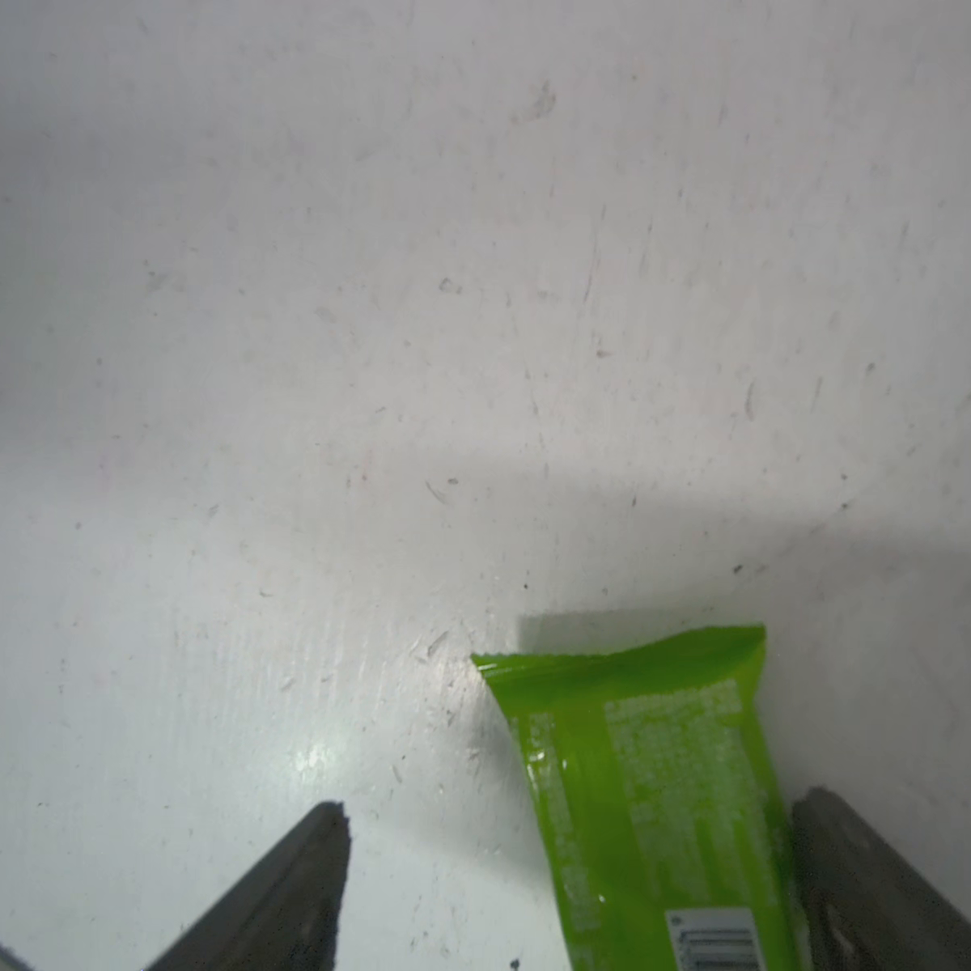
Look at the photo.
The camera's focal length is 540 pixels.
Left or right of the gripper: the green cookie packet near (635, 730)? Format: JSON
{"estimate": "right"}

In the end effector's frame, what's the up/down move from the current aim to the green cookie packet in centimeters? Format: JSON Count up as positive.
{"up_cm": 1.7}

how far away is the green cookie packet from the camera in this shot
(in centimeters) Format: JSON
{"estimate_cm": 8.9}

